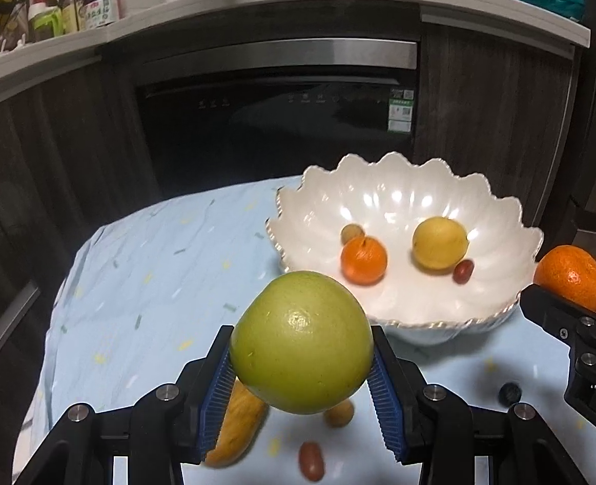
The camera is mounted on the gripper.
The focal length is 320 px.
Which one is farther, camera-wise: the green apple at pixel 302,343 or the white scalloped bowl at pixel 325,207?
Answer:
the white scalloped bowl
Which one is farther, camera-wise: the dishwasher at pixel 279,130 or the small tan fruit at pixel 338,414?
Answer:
the dishwasher
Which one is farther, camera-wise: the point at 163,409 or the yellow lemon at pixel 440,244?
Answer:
the yellow lemon at pixel 440,244
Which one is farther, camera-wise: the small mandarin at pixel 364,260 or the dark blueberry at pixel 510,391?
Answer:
the small mandarin
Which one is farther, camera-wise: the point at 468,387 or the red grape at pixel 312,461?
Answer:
the point at 468,387
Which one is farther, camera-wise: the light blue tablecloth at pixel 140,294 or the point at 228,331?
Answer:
the light blue tablecloth at pixel 140,294
